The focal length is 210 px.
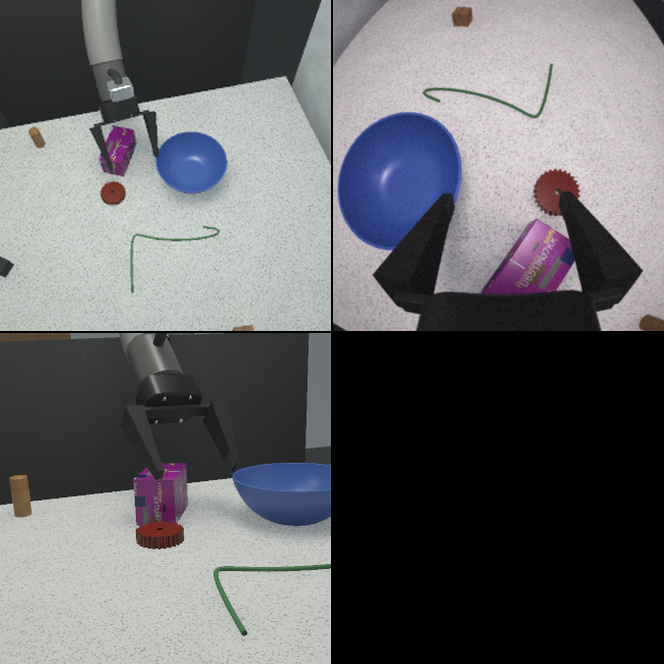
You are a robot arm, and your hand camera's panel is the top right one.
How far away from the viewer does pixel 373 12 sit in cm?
43.9

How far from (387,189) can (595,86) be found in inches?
13.30

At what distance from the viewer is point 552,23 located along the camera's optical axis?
0.36m

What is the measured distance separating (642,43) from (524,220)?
0.49 metres

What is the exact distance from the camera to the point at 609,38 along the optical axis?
34.8 cm

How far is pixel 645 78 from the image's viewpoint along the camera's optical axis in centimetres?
30.9

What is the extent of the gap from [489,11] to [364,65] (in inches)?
11.40

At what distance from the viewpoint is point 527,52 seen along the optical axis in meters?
0.32

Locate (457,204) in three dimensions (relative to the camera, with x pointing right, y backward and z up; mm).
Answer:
(-47, -232, -45)

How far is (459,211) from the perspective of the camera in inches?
9.05

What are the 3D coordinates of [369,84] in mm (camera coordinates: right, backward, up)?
(-230, -304, 143)

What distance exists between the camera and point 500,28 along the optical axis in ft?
1.14

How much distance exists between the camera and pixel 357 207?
0.20 meters

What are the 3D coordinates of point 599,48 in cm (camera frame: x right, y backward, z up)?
(19.7, -33.3, 22.9)

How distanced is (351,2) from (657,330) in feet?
2.83

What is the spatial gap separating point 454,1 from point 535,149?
1.447ft

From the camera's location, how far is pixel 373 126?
0.698 ft
